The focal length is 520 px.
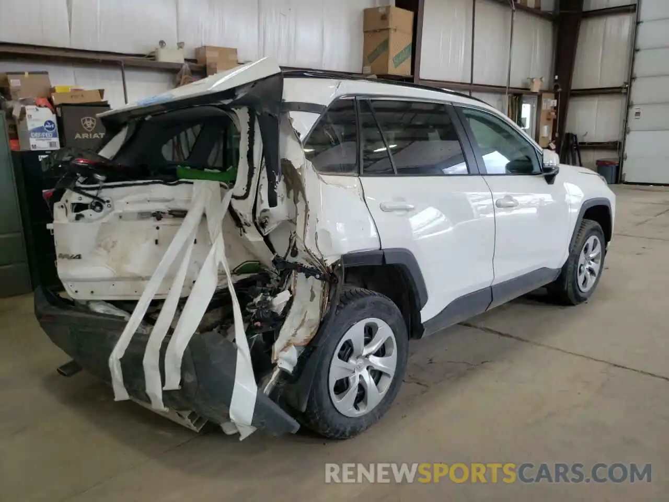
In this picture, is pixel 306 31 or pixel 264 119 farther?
pixel 306 31

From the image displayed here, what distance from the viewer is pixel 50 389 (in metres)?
3.02

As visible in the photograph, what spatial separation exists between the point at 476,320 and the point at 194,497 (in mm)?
2628

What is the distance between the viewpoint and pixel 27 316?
423 centimetres

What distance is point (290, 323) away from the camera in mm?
2195

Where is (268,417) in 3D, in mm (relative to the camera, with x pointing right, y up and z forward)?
(-260, -654, 2031)

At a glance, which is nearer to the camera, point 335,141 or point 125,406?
point 335,141

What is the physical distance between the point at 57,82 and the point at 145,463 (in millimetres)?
4482

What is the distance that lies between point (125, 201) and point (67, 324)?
65cm

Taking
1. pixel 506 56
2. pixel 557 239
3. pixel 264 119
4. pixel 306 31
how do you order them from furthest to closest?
pixel 506 56 → pixel 306 31 → pixel 557 239 → pixel 264 119

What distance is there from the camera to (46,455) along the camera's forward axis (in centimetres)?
238

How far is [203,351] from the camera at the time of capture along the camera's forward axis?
197 centimetres

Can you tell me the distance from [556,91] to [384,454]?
46.5ft

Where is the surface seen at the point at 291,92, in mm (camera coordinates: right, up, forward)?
(-183, 671, 2189)

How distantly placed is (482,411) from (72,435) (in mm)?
2068

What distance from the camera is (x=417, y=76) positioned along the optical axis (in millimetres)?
8891

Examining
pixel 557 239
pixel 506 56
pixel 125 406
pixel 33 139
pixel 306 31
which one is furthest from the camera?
pixel 506 56

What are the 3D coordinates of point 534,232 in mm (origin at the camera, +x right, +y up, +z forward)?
(1322, 123, 3410)

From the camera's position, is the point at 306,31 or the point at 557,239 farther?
the point at 306,31

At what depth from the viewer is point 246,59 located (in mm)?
6859

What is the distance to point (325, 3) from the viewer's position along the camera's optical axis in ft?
25.5

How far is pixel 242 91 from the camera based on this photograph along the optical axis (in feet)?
6.59

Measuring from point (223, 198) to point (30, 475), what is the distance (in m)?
1.47
